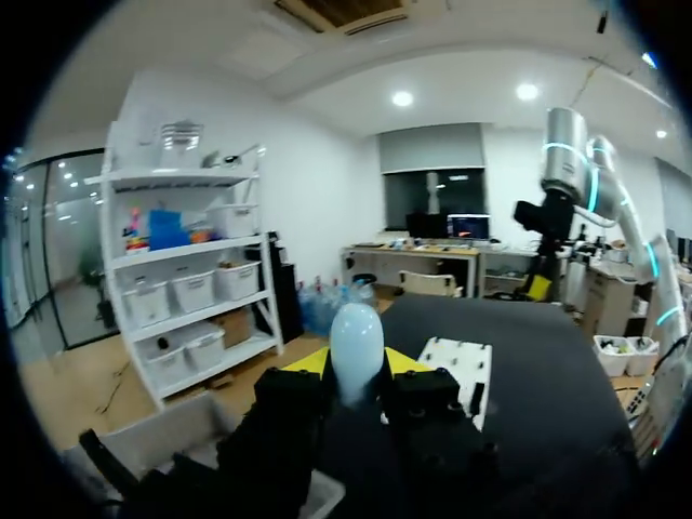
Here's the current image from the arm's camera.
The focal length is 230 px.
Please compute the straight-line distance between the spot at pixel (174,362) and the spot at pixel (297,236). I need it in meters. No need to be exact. About 1.75 meters.
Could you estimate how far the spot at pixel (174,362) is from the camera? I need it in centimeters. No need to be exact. Depth: 96 centimeters.
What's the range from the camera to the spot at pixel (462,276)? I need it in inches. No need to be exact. I'd estimate 94 inches.
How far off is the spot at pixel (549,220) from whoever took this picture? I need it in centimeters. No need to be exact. 26 centimeters.
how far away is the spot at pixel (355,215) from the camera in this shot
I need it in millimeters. About 3235 millimeters.
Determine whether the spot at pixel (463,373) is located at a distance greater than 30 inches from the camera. Nope
